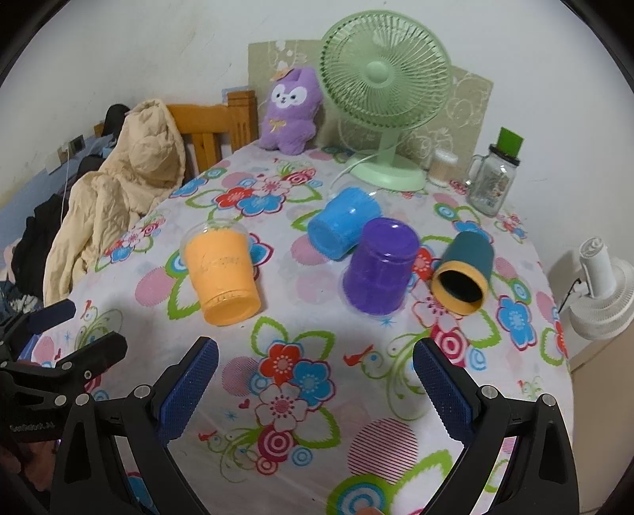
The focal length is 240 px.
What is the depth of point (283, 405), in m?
0.17
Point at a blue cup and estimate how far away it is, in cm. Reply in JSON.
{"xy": [341, 228], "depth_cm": 25.4}
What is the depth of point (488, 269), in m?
0.23
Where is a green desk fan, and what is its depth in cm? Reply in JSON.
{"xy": [384, 99], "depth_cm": 28.7}
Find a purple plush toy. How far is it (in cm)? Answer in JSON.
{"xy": [291, 113], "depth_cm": 44.8}
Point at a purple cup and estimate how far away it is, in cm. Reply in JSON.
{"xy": [380, 266], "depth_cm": 19.5}
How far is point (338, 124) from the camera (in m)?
0.52
